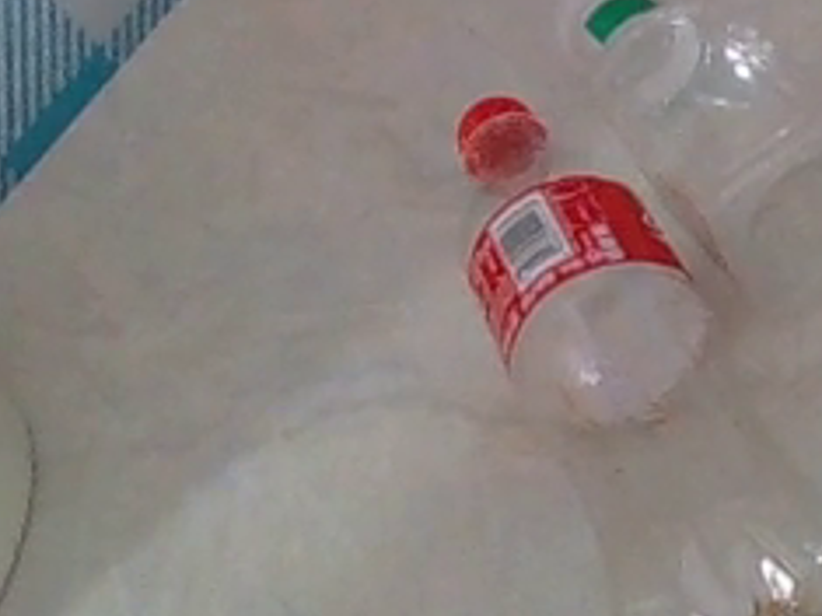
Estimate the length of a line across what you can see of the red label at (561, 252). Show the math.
Actual span ≈ 5.6 cm
Edges: (476, 293), (644, 214)
Span in the image = √((644 - 476)² + (293 - 214)²) = 186 px
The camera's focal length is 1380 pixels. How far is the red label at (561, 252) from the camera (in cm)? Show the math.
Depth = focal length · actual span / span in the image = 1380 · 5.6 / 186 = 41.5 cm
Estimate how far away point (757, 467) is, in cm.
39.3
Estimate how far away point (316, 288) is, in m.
0.541
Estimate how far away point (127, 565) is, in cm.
48.6
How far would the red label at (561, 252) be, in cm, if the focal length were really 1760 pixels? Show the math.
Depth = focal length · actual span / span in the image = 1760 · 5.6 / 186 = 53.0 cm
